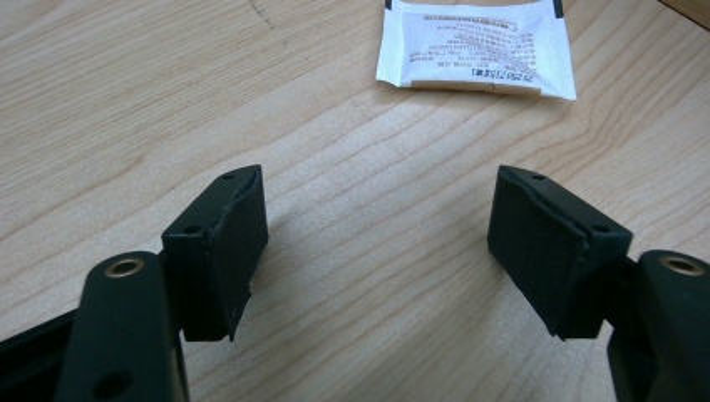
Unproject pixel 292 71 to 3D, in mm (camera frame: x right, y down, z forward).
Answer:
(-22, -47, 131)

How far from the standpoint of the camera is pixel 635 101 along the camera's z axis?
0.128 meters

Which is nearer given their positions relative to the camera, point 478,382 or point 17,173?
point 478,382

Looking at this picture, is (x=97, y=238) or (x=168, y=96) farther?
(x=168, y=96)

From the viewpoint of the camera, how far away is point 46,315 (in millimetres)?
92

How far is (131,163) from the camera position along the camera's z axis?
0.113 m

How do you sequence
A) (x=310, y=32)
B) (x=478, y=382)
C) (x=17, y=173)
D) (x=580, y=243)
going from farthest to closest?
(x=310, y=32) > (x=17, y=173) > (x=478, y=382) > (x=580, y=243)

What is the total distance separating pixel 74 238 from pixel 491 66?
139mm

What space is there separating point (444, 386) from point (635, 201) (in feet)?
0.269

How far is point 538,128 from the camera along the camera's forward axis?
12.2 centimetres

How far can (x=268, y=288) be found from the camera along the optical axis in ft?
0.318

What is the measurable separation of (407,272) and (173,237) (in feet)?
0.198

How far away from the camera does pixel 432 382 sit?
3.46 inches

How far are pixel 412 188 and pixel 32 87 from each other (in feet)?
0.442

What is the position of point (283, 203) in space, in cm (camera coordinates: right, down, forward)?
(-2.1, 0.1, 10.8)

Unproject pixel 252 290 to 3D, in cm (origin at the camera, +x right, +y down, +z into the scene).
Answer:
(-2.7, 2.4, 9.7)

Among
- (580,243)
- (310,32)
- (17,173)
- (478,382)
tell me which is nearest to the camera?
(580,243)

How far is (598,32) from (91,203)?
0.629 feet

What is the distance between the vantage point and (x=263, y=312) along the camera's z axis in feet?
0.310

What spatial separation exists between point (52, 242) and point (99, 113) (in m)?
0.045

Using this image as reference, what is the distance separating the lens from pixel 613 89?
0.130 m

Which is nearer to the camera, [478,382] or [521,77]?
[478,382]

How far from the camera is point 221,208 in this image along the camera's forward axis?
73mm
